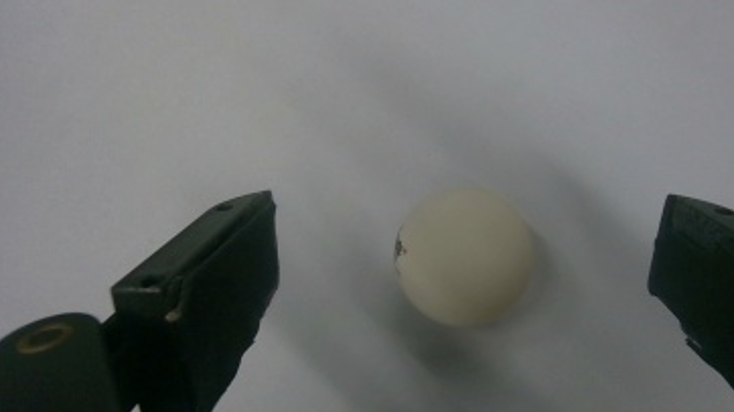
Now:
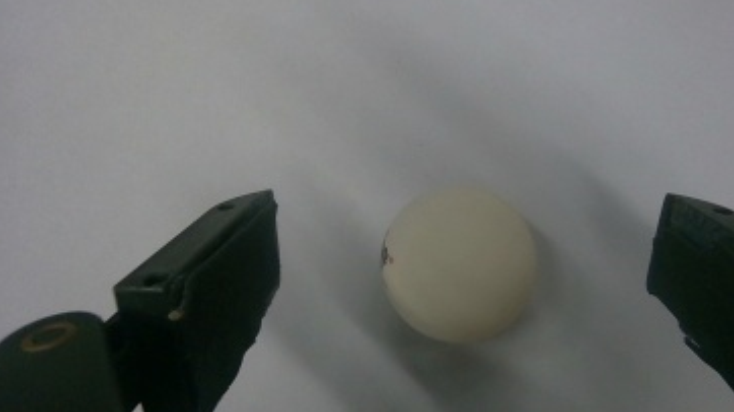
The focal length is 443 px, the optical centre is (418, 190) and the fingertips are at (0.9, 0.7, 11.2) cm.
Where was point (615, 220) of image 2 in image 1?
[609, 222]
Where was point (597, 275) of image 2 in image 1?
[591, 272]
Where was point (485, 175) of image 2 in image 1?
[487, 182]
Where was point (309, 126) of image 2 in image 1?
[316, 135]
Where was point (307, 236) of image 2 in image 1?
[317, 235]
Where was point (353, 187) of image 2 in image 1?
[363, 190]
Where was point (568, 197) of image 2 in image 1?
[565, 202]
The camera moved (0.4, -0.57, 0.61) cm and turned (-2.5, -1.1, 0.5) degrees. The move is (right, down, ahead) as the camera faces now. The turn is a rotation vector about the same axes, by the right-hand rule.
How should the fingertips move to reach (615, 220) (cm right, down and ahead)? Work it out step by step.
Same point in image 1: (609, 222)
Lens distortion: small
Corrected for the turn = (609, 222) rotated by (2.5, 1.1, -0.5) degrees = (619, 201)
Disparity in y = 201 - 220 = -19 px
Pixels from centre = 201 - 190 = 11 px
Depth = (focal length · move down - pixels from centre · move ahead) / disparity = (443 · (-0.57) - 11 · 0.61) / (-19) = (-252.51 - 6.71) / (-19) = -259.22 / (-19) = 13.6 cm
Right of the camera = (x - centre x) · depth / focal length = (615 - 418) · 13.6 / 443 = 6.0 cm
Down from the camera = (y - centre y) · depth / focal length = (220 - 190) · 13.6 / 443 = 0.9 cm
Offset = (right, down, depth) - fingertips = (6.0, 0.9, 13.6) - (0.9, 0.7, 11.2) = (5.1, 0.2, 2.4) cm
Is that point where the fingertips would close? no
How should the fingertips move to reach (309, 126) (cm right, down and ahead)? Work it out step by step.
Same point in image 1: (316, 135)
Lens distortion: small
Corrected for the turn = (316, 135) rotated by (2.5, 1.1, -0.5) degrees = (324, 116)
Disparity in x = 324 - 309 = 15 px
Pixels from centre = 324 - 418 = -94 px
Depth = (focal length · move right - pixels from centre · move ahead) / disparity = (443 · 0.4 - (-94) · 0.61) / 15 = (177.2 - (-57.34)) / 15 = 234.54 / 15 = 15.6 cm
Right of the camera = (x - centre x) · depth / focal length = (309 - 418) · 15.6 / 443 = -3.8 cm
Down from the camera = (y - centre y) · depth / focal length = (126 - 190) · 15.6 / 443 = -2.3 cm
Offset = (right, down, depth) - fingertips = (-3.8, -2.3, 15.6) - (0.9, 0.7, 11.2) = (-4.7, -3.0, 4.4) cm
Is that point where the fingertips would close? no
